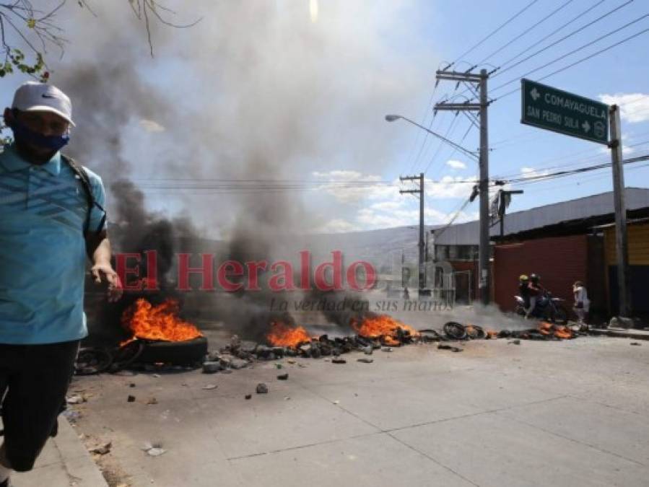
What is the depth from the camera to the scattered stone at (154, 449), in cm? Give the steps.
Edge pixels: (143, 451), (166, 449)
Actual size across the view: about 17.7 cm
Apparent size = sqrt((166 - 143)^2 + (451 - 449)^2) = 23 px
Focal length: about 470 px
Distance from the camera = focal length * actual size / apparent size = 470 * 17.7 / 23 = 361.7 cm
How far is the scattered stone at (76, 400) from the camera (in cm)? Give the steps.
Edge pixels: (66, 399), (85, 398)
Actual size across the view: about 20.5 cm
Apparent size = sqrt((85 - 66)^2 + (399 - 398)^2) = 19 px
Distance from the camera = focal length * actual size / apparent size = 470 * 20.5 / 19 = 507.1 cm
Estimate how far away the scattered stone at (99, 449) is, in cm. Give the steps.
Edge pixels: (90, 451), (112, 444)
Actual size across the view: about 18.1 cm
Apparent size = sqrt((112 - 90)^2 + (451 - 444)^2) = 23 px
Distance from the camera = focal length * actual size / apparent size = 470 * 18.1 / 23 = 369.9 cm
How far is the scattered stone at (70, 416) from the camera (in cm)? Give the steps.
Edge pixels: (65, 410), (77, 422)
Actual size across the view: about 16.0 cm
Apparent size = sqrt((77 - 65)^2 + (422 - 410)^2) = 17 px
Distance from the camera = focal length * actual size / apparent size = 470 * 16.0 / 17 = 442.4 cm
